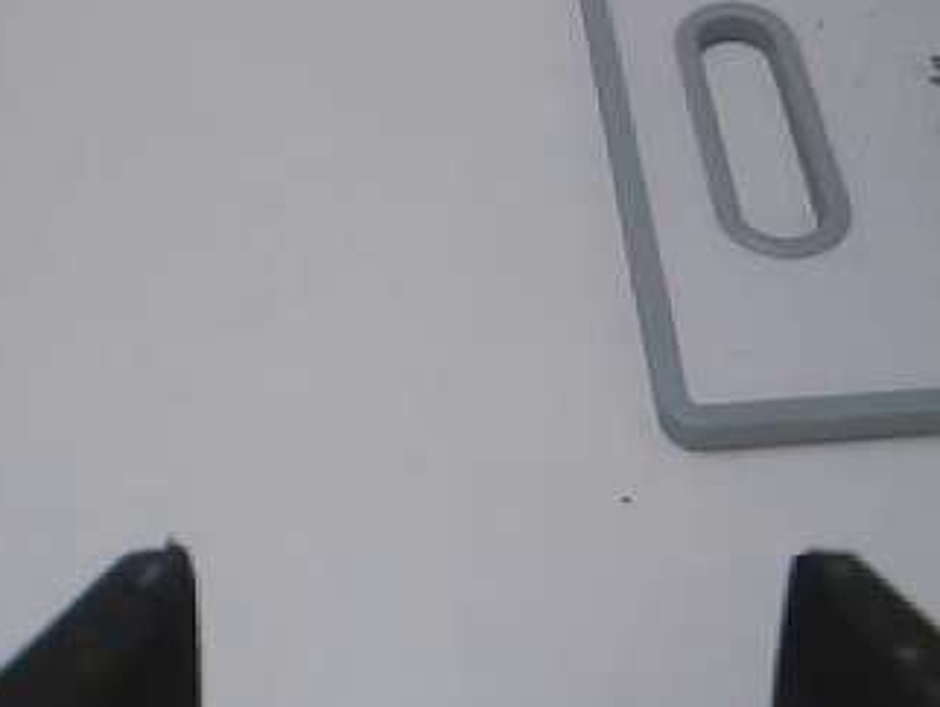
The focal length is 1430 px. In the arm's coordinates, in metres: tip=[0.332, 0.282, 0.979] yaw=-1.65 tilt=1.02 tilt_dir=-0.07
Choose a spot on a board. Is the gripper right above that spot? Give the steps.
Board: pixel (918, 404)
Going straight down, the gripper lands: below the image
Offset right in the image ≈ 0.116 m
Offset up in the image ≈ 0.163 m
Image right, in the arm's axes = (cos(yaw), sin(yaw)) = (cos(-1.65), sin(-1.65)) = (-0.079, -0.997)
Image up, in the arm's axes = (-sin(yaw), cos(yaw)) = (0.997, -0.079)
Move = offset right × image right + offset up × image up = 0.116 × (-0.079, -0.997) + 0.163 × (0.997, -0.079) = (0.153, -0.129) m
Target = tip + move = (0.332, 0.282) + (0.153, -0.129) = (0.485, 0.153) m
Distance to move = √(0.153² + (-0.129)²) = 0.200 m
Lined up (within 0.02 m)? 0.200 ≥ 0.02, so no
